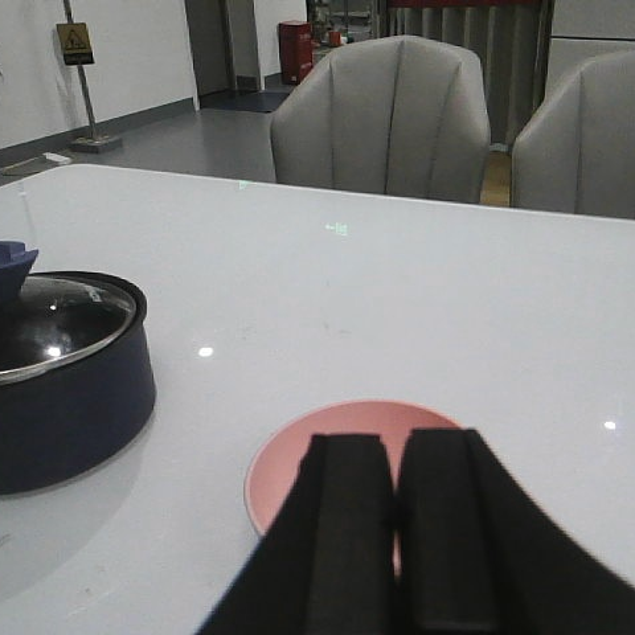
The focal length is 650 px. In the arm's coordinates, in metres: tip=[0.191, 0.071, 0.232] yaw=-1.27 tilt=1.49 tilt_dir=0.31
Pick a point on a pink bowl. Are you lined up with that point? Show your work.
Pink bowl: pixel (390, 420)
Going straight down, the gripper lands at: (396, 481)
Gap right in the picture ≈ -0.007 m
Gap up in the picture ≈ 0.247 m
Picture right, in the arm's axes = (cos(yaw), sin(yaw)) = (cos(-1.27), sin(-1.27)) = (0.296, -0.955)
Picture up, in the arm's axes = (-sin(yaw), cos(yaw)) = (0.955, 0.296)
Move = gap right * picture right + gap up * picture up = -0.007 * (0.296, -0.955) + 0.247 * (0.955, 0.296) = (0.234, 0.080) m
Target = tip + move = (0.191, 0.071) + (0.234, 0.080) = (0.425, 0.151) m
Distance to move = sqrt(0.234^2 + 0.080^2) = 0.247 m
Lined up (within 0.02 m)? 0.247 >= 0.02, so no
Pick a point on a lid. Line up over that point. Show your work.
Lid: pixel (49, 323)
Going straight down, the gripper lands at: (396, 481)
Gap right in the picture ≈ -0.229 m
Gap up in the picture ≈ 0.291 m
Picture right, in the arm's axes = (cos(yaw), sin(yaw)) = (cos(-1.27), sin(-1.27)) = (0.296, -0.955)
Picture up, in the arm's axes = (-sin(yaw), cos(yaw)) = (0.955, 0.296)
Move = gap right * picture right + gap up * picture up = -0.229 * (0.296, -0.955) + 0.291 * (0.955, 0.296) = (0.210, 0.305) m
Target = tip + move = (0.191, 0.071) + (0.210, 0.305) = (0.401, 0.376) m
Distance to move = sqrt(0.210^2 + 0.305^2) = 0.370 m
Lined up to begin with (within 0.02 m)? 0.370 >= 0.02, so no
